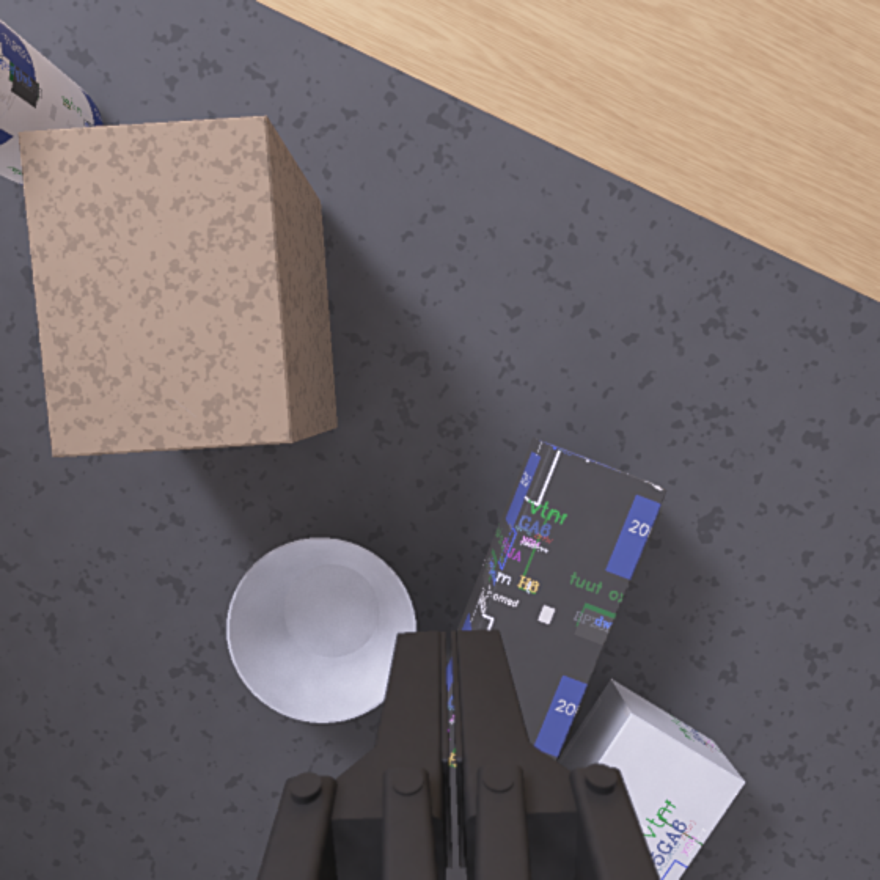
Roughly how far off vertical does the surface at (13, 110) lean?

0°

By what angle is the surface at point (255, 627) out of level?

56°

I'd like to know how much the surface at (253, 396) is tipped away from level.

0°

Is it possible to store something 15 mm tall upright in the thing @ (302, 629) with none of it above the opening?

Yes

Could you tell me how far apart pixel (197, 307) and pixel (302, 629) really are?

174 mm

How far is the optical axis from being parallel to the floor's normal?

4°

